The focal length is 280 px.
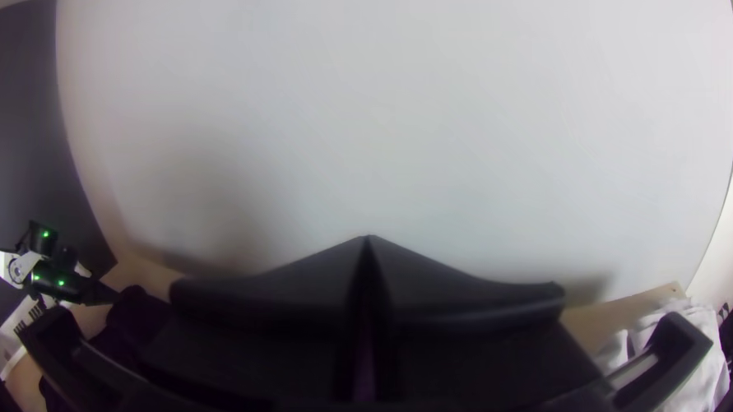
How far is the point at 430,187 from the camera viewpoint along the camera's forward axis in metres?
0.388

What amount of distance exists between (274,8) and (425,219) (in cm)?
38.3

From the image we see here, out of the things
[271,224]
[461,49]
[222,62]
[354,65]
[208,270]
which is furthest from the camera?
[208,270]

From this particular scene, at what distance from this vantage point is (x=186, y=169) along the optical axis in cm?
50.9

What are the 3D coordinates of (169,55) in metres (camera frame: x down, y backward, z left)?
(-0.279, -0.394, 0.393)

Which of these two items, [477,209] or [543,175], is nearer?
[543,175]

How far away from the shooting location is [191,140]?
0.468 meters

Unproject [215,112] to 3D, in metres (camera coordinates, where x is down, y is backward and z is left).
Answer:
(-0.155, -0.422, 0.264)

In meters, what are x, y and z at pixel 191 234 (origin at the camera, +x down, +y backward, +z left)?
(0.085, -0.608, 0.436)

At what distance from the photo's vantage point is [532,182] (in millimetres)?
345

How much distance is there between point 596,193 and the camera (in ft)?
1.059

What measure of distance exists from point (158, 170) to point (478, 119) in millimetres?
684

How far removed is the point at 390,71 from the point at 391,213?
8.06 inches

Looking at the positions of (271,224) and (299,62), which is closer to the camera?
(299,62)

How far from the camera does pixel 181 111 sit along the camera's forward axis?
444 mm

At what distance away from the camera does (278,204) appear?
1.556 ft

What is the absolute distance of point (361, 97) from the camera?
351 mm

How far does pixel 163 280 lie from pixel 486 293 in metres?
0.652

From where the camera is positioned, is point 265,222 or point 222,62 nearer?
point 222,62

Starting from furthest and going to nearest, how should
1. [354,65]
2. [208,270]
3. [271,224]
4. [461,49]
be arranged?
[208,270]
[271,224]
[354,65]
[461,49]

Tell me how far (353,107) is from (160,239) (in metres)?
0.733

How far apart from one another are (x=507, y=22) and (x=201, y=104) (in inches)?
19.72

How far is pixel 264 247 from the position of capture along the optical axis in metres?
0.538
